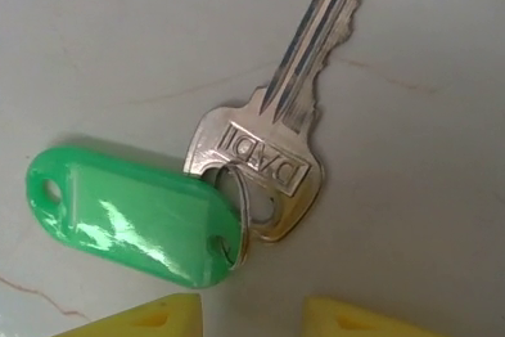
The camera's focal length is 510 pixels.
left/right + up/down from the tool axis to the bright green tag
Round it. Answer in a sentence. For a straight-on approach to the bright green tag, shift the end effector 2 cm to the left and 2 cm up.
The silver key within 8 cm of the fingers' ends? Yes
